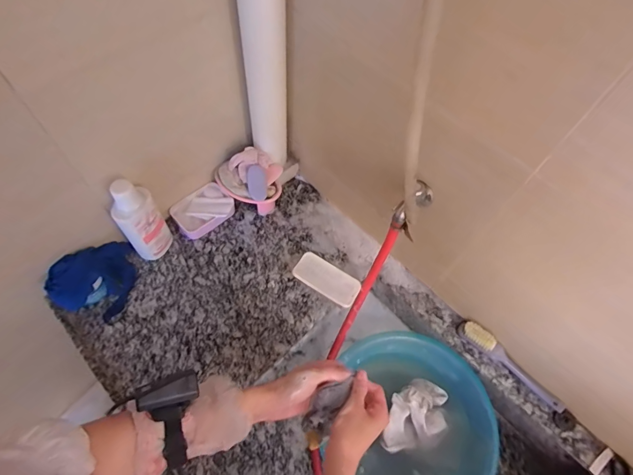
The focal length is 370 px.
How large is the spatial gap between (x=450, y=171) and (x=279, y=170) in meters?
0.410

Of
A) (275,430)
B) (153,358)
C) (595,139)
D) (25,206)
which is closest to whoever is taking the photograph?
(595,139)

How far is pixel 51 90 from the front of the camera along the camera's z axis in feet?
1.640

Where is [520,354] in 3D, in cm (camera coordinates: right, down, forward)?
(40.5, 23.3, 74.2)

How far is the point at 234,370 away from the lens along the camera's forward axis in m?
0.709

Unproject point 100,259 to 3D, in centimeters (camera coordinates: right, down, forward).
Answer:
(-42.5, 4.3, 73.4)

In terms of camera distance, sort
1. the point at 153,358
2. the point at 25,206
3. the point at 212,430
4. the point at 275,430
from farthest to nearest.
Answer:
the point at 275,430
the point at 153,358
the point at 25,206
the point at 212,430

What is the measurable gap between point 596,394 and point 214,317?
72.1 centimetres

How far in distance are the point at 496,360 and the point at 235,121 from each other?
2.355 feet

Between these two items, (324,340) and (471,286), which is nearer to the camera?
(471,286)

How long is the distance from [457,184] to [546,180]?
144 millimetres

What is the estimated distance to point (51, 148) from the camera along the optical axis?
54.9 centimetres

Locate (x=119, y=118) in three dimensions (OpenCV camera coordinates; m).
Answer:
(-0.316, -0.192, 0.599)

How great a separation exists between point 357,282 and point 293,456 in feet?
1.295

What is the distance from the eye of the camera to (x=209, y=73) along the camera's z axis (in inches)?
26.18

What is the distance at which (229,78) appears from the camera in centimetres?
69.5

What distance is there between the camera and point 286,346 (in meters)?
0.742

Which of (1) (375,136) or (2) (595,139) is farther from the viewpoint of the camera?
(1) (375,136)

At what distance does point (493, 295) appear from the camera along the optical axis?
0.706 meters

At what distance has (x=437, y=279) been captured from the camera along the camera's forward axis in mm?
770

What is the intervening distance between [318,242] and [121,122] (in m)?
0.456

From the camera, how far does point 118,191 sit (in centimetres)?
62.8

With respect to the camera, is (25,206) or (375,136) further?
(375,136)
